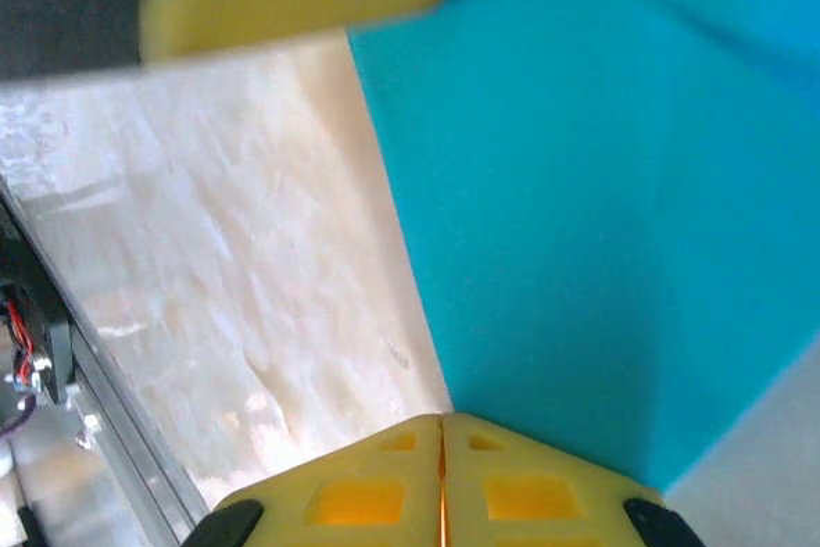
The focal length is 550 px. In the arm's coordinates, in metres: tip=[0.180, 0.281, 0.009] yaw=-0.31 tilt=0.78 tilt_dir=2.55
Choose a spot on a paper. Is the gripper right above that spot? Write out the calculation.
Paper: at (597, 218)
Where the gripper would land: (454, 440)
Error right in the picture ~ 0.024 m
Error up in the picture ~ 0.043 m
Picture right, in the arm's axes = (cos(yaw), sin(yaw)) = (cos(-0.31), sin(-0.31)) = (0.952, -0.305)
Picture up, in the arm's axes = (-sin(yaw), cos(yaw)) = (0.305, 0.952)
Move = error right * picture right + error up * picture up = 0.024 * (0.952, -0.305) + 0.043 * (0.305, 0.952) = (0.036, 0.034) m
New position = tip + move = (0.180, 0.281) + (0.036, 0.034) = (0.216, 0.315) m
Length of the move = sqrt(0.036**2 + 0.034**2) = 0.050 m
Lined up (within 0.02 m)? 0.050 >= 0.02, so no
